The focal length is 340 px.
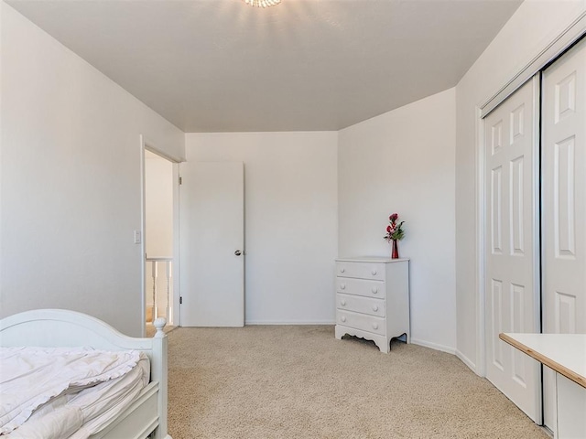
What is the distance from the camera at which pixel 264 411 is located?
200 centimetres

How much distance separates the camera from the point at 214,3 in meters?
1.80

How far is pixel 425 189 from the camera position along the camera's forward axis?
3172mm

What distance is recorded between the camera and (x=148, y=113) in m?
3.24

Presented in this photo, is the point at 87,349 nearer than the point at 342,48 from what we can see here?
Yes

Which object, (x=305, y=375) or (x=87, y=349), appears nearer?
(x=87, y=349)

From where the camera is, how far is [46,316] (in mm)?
1453

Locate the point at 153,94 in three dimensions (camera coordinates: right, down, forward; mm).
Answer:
(-1209, -1082, 2957)

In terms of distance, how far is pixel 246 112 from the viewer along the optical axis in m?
3.46

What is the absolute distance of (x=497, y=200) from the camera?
2238 millimetres

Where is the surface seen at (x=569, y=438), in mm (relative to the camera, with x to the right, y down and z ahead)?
(747, 593, 924)

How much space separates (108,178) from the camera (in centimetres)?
261

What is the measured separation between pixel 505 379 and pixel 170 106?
3433mm

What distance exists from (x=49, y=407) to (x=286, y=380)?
169 cm

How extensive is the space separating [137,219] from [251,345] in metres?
1.56

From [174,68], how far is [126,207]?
1.18 meters

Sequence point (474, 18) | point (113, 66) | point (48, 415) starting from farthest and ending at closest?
point (113, 66) > point (474, 18) > point (48, 415)

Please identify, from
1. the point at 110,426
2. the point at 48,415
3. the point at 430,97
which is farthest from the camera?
the point at 430,97

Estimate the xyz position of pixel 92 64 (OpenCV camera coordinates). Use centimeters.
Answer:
(-141, -110, 241)

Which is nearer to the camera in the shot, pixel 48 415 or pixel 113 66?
pixel 48 415

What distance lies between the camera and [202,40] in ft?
7.00

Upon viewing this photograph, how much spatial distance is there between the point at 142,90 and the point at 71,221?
1280 mm

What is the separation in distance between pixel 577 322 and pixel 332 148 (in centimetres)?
299
